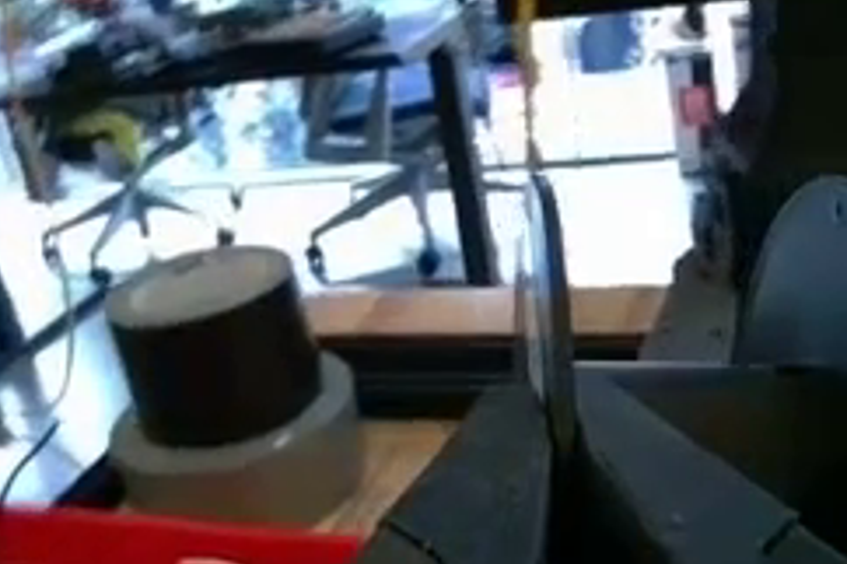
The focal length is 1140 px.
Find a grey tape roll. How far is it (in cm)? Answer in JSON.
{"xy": [278, 481], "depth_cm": 57.8}
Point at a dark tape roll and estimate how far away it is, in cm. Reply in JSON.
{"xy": [208, 317], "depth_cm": 56.5}
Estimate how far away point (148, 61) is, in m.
2.234
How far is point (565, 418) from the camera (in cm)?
9.3
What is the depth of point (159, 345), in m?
0.571
